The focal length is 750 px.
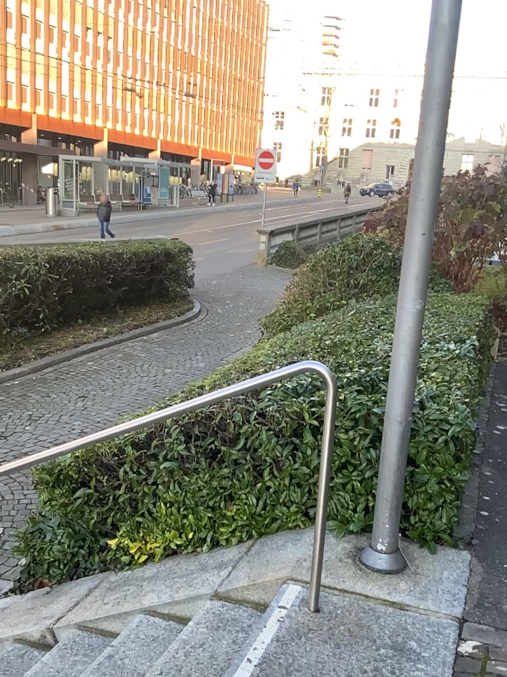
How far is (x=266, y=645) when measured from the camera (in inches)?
101

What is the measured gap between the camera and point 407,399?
3.16 m

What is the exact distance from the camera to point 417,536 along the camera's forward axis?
341 cm

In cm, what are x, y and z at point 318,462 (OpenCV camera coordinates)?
(23, 44, 265)

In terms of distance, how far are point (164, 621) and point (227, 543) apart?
2.27 feet

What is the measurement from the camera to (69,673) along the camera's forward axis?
2.98 meters

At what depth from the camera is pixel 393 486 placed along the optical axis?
3.16 metres

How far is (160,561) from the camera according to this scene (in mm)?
3851

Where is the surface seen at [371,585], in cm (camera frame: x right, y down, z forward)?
(49, 103, 304)

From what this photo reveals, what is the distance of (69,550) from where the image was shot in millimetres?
4214

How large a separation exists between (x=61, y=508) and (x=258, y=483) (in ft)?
4.04

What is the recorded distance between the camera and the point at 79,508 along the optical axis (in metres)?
4.23

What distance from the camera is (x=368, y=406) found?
412 centimetres

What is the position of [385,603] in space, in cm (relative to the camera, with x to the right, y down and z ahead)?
(53, 105, 291)
